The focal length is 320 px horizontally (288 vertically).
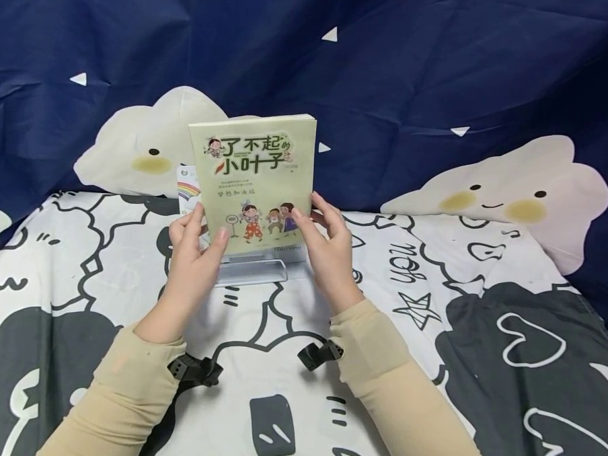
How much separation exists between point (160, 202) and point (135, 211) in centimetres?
5.3

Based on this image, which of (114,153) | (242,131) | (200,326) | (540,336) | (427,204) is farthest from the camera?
(427,204)

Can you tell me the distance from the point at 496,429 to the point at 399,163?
0.448 m

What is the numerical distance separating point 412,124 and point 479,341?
39.6 centimetres

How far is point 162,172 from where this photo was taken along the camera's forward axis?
0.639 metres

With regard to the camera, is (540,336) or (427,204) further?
(427,204)

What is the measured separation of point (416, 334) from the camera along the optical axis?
19.78 inches

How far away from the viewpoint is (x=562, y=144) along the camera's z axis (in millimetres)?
589

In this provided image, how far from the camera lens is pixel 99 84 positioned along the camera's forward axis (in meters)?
0.495

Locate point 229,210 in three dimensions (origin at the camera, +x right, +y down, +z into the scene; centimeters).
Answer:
(-10.1, -2.6, 42.9)

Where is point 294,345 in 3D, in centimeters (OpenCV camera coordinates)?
(-1.5, 18.9, 46.6)

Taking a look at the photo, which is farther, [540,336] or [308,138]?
[540,336]

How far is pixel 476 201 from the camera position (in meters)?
0.704

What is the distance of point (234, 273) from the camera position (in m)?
0.550

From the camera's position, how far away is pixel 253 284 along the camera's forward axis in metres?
0.538

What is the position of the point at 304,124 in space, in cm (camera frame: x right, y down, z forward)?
(0.1, -13.7, 38.0)

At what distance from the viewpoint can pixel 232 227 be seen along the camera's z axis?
44.5 cm

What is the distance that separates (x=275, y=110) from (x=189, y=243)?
1.056 ft

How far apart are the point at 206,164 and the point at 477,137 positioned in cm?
43.4

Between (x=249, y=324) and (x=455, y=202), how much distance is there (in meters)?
0.516

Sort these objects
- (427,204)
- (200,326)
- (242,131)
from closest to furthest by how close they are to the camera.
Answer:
1. (242,131)
2. (200,326)
3. (427,204)

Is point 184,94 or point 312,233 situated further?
point 184,94

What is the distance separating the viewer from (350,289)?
37.1 centimetres
